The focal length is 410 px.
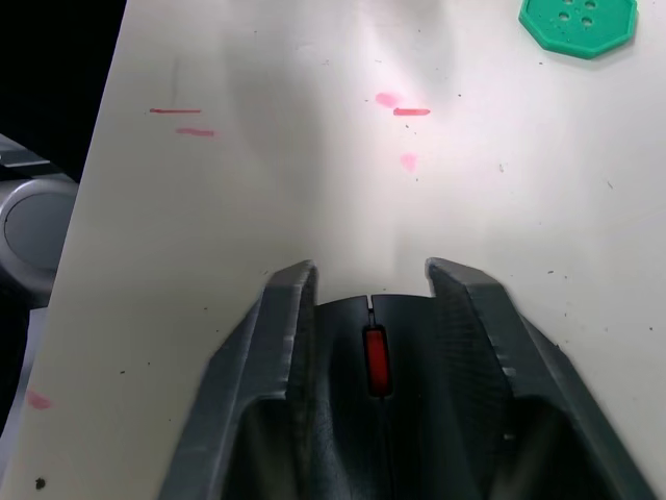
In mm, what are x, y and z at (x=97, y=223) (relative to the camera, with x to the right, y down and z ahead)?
(-89, -9, 154)

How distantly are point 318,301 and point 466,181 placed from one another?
0.234 ft

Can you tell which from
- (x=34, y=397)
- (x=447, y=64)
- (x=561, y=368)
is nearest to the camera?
(x=561, y=368)

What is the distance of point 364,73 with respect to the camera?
172mm

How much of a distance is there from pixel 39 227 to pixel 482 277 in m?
0.315

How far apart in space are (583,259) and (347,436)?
0.343 ft

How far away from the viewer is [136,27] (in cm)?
18.6

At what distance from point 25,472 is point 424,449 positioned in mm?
126

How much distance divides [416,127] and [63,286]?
146mm

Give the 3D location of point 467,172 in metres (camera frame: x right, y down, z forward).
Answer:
(0.051, -0.028, 0.155)

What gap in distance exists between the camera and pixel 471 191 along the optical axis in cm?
15.2

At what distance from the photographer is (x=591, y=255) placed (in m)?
0.142

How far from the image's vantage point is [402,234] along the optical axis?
0.482 ft

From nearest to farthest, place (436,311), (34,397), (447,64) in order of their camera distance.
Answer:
1. (436,311)
2. (34,397)
3. (447,64)

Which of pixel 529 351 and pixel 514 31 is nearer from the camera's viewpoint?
pixel 529 351

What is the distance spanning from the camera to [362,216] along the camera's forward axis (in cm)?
15.0

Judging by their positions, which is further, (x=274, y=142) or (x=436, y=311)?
(x=274, y=142)

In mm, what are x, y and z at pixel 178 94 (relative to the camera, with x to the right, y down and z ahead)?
(-65, -65, 172)

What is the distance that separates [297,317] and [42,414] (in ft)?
0.388

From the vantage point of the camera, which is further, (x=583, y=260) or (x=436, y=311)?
(x=583, y=260)

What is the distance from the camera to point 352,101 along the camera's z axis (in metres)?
0.167

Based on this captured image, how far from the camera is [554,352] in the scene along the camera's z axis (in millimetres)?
63

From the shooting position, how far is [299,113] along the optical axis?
0.166m
